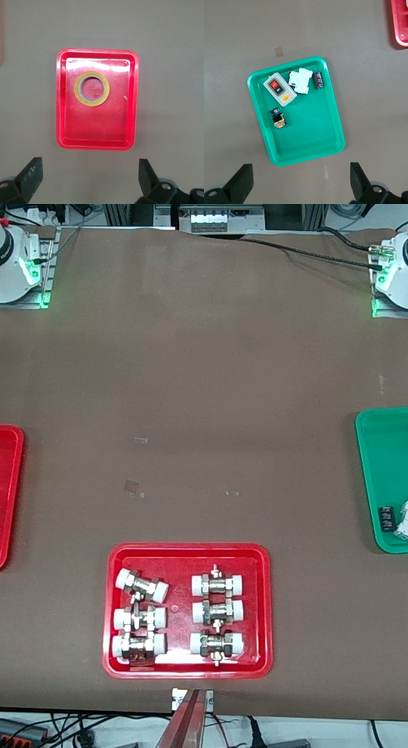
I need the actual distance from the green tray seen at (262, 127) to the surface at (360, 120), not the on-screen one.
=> Approximately 0.336 meters
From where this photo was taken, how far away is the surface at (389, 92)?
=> Approximately 0.548 meters
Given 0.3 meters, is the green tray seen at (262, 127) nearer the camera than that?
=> No
